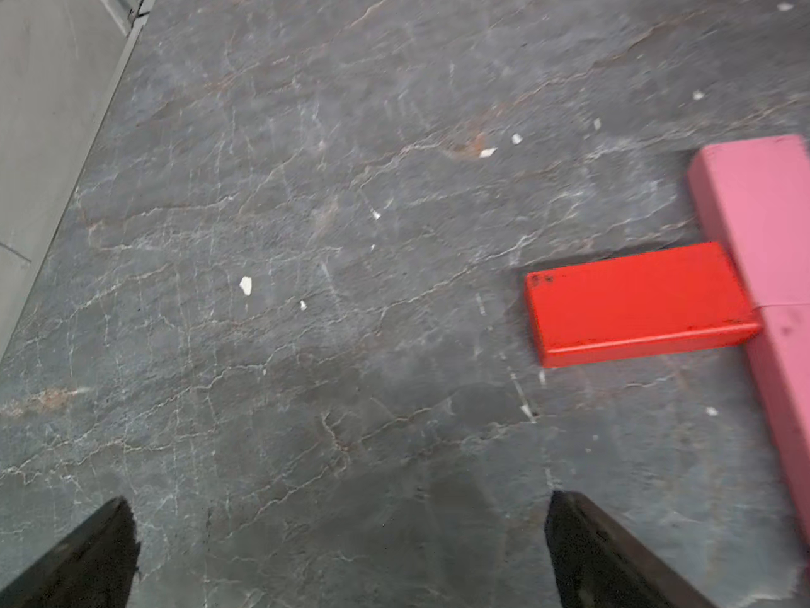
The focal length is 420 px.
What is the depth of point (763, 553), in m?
0.114
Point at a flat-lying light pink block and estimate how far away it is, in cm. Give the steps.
Position in the image: (766, 208)
Edge pixels: (733, 142), (807, 303)
Size in the image = √((807 - 733)² + (303 - 142)²) = 177 px
Actual size ≈ 5.8 cm
Distance from the camera = focal length × actual size / size in the image = 420 × 5.8 / 177 = 13.8 cm
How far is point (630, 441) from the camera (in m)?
0.134
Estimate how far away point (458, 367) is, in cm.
15.9
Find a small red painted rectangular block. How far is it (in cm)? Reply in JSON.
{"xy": [656, 303], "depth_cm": 13.6}
